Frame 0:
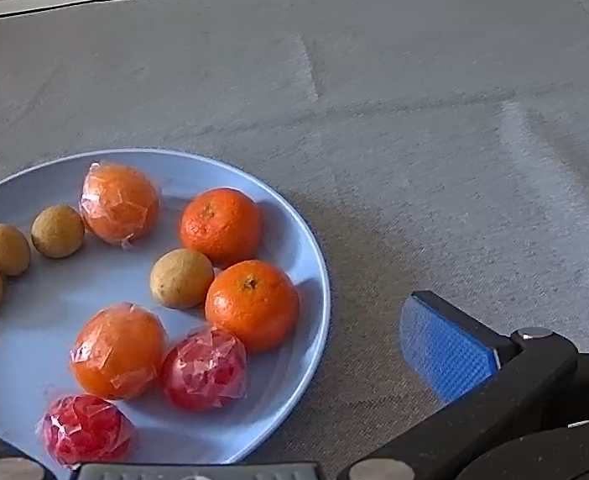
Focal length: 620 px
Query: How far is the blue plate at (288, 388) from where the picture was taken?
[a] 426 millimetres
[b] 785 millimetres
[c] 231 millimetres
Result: c
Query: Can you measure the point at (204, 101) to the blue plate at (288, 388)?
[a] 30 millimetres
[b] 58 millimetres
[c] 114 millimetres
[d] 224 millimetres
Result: d
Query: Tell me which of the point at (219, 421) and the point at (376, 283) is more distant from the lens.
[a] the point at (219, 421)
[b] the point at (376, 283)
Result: b
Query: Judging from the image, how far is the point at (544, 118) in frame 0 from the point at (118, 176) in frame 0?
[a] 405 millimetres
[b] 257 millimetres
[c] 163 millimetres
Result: b
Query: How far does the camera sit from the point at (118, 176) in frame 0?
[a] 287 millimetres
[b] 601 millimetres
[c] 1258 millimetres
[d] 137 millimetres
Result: a
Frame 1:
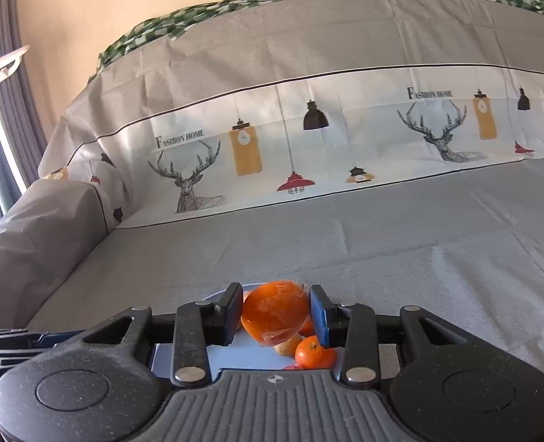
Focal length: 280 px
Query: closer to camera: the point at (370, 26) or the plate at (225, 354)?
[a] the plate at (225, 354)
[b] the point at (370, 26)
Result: a
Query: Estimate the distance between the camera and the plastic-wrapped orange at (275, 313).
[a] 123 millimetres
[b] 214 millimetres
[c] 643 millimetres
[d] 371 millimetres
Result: a
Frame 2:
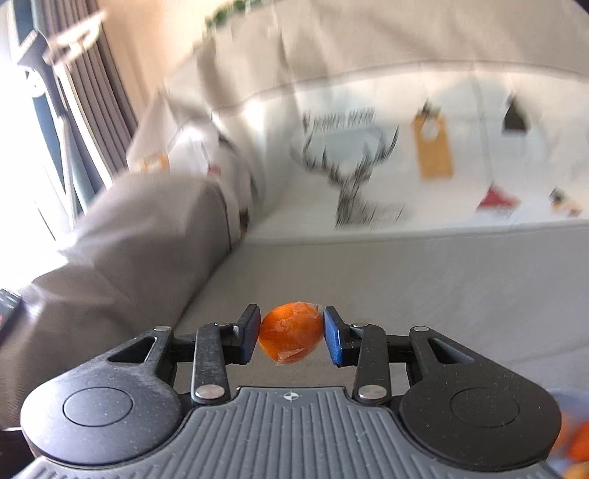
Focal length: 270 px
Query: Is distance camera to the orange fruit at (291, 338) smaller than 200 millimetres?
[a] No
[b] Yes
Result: b
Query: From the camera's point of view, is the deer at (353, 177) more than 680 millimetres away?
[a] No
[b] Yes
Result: a
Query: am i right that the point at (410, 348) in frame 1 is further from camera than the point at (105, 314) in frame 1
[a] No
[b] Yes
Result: a
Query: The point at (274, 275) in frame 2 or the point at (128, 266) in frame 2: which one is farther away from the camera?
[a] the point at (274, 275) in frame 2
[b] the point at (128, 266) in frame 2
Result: a
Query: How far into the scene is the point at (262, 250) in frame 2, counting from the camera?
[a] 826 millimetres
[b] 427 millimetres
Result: b
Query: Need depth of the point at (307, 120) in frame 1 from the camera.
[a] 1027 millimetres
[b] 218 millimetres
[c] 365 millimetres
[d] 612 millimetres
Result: d
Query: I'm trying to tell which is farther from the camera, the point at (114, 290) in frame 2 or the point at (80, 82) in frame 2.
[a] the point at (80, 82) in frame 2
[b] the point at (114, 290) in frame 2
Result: a
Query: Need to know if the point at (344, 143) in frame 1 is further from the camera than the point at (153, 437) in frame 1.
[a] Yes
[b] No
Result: a
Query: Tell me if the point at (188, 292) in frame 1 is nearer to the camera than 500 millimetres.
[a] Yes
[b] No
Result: a
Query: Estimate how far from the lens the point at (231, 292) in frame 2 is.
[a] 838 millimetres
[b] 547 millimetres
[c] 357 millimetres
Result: c
